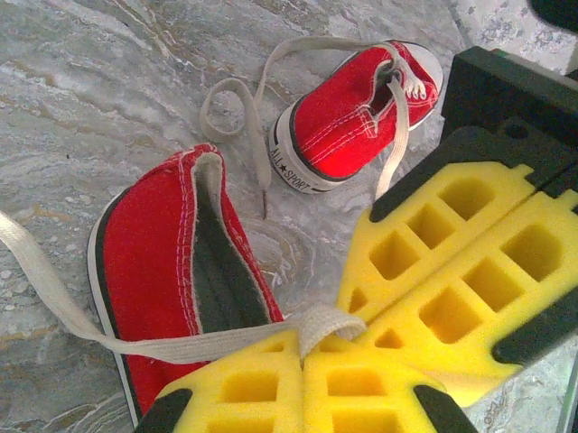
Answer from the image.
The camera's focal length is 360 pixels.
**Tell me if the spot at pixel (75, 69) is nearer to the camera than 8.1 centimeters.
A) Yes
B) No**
B

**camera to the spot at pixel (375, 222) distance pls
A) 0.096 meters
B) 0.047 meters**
A

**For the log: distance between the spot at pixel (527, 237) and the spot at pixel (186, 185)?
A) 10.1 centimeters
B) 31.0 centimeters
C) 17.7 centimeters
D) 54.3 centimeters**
A

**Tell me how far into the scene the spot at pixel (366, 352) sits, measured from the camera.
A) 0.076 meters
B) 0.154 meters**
A

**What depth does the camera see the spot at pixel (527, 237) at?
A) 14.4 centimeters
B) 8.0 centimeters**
B

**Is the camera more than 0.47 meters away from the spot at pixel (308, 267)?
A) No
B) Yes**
A

